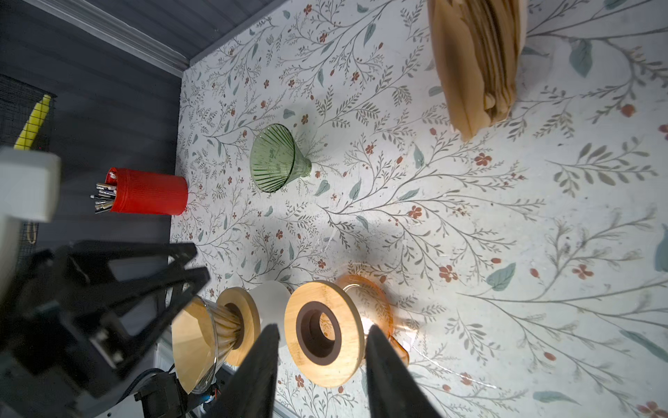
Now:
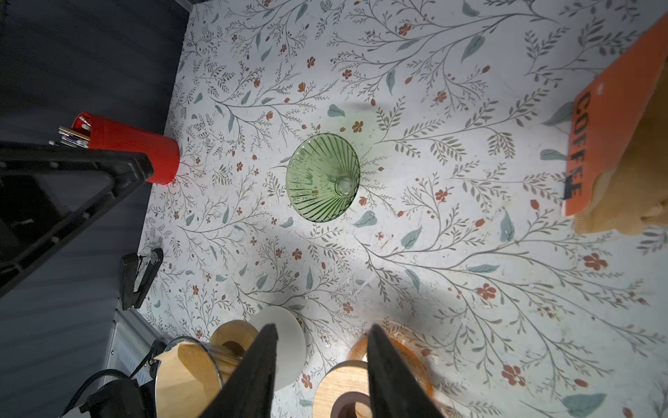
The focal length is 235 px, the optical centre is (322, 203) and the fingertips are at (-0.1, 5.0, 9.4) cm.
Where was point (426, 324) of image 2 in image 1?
[379, 255]
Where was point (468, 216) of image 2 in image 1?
[390, 158]
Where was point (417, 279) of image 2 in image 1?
[365, 221]
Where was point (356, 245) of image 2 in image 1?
[319, 210]
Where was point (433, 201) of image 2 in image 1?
[365, 155]
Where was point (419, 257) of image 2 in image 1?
[363, 203]
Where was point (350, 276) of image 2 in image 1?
[319, 237]
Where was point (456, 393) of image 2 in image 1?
[411, 305]
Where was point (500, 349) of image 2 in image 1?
[434, 255]
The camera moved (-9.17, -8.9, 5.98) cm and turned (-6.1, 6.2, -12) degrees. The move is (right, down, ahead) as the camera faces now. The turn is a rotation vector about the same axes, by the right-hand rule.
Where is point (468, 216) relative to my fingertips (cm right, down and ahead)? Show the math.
Same point in image 1: (390, 158)
Lens distortion: small
With the camera's turn undone = (390, 158) rotated by (6.1, -6.2, 12) degrees = (375, 146)
Parallax in x = 375 - 468 = -93 px
Pixels from centre = 375 - 322 = 53 px
Depth = (focal length * move right - pixels from centre * move ahead) / parallax = (235 * (-9.17) - 53 * 5.98) / (-93) = (-2154.95 - 316.94) / (-93) = -2471.89 / (-93) = 26.6 cm
Right of the camera = (x - centre x) * depth / focal length = (468 - 322) * 26.6 / 235 = 16.5 cm
Down from the camera = (y - centre y) * depth / focal length = (216 - 203) * 26.6 / 235 = 1.5 cm
Offset = (right, down, depth) - fingertips = (16.5, 1.5, 26.6) - (-0.1, 5.0, 9.4) = (16.6, -3.5, 17.2) cm
Between the fingers? no
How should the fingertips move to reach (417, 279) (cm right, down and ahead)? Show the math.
Same point in image 1: (365, 221)
Lens distortion: small
With the camera's turn undone = (365, 221) rotated by (6.1, -6.2, 12) degrees = (337, 202)
Parallax in x = 337 - 417 = -80 px
Pixels from centre = 337 - 322 = 15 px
Depth = (focal length * move right - pixels from centre * move ahead) / parallax = (235 * (-9.17) - 15 * 5.98) / (-80) = (-2154.95 - 89.7) / (-80) = -2244.65 / (-80) = 28.1 cm
Right of the camera: about 11.3 cm
Down from the camera: about 8.5 cm
Offset = (right, down, depth) - fingertips = (11.3, 8.5, 28.1) - (-0.1, 5.0, 9.4) = (11.4, 3.5, 18.7) cm
Between the fingers? no
